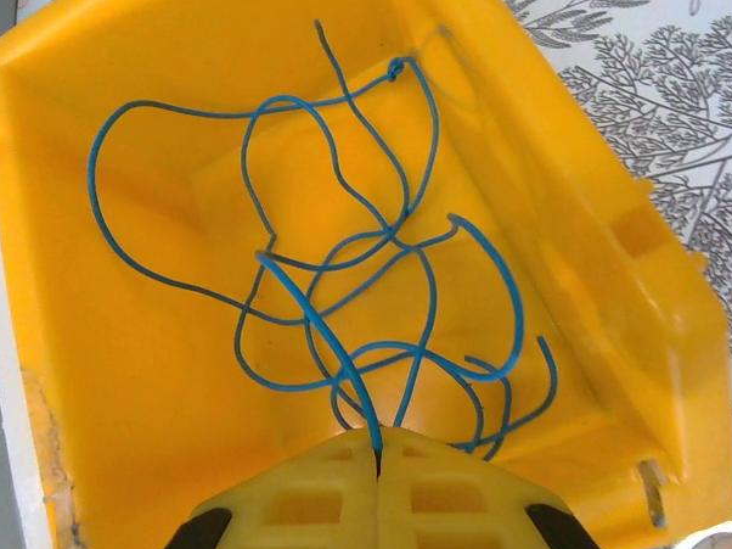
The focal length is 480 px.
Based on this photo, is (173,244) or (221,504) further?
(173,244)

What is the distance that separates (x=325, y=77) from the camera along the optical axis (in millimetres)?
173

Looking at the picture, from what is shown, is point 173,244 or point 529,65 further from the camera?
point 173,244

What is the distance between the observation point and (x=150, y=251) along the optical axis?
0.486ft

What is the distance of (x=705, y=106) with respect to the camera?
0.144m

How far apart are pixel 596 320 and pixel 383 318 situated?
0.244 feet

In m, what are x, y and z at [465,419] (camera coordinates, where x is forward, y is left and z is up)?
(0.147, -0.031, -0.045)

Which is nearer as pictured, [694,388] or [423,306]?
[694,388]

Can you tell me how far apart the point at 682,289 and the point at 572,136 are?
0.029m

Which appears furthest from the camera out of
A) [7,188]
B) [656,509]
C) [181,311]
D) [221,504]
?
[181,311]

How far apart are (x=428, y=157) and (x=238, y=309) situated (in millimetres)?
88

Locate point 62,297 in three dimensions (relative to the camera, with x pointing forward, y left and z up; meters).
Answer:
(0.110, 0.070, -0.005)

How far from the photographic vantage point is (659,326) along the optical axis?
71mm

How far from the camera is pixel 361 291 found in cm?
16.5

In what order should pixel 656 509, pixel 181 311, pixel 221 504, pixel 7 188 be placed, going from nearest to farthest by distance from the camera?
pixel 221 504 → pixel 656 509 → pixel 7 188 → pixel 181 311

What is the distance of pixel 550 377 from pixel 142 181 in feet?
0.485

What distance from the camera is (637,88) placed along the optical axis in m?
0.151

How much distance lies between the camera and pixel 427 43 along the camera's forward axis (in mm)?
125

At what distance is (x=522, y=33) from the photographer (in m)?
0.085

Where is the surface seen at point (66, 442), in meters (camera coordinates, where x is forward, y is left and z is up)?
(0.095, 0.060, -0.034)

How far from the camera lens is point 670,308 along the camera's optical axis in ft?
0.226

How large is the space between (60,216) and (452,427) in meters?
0.125
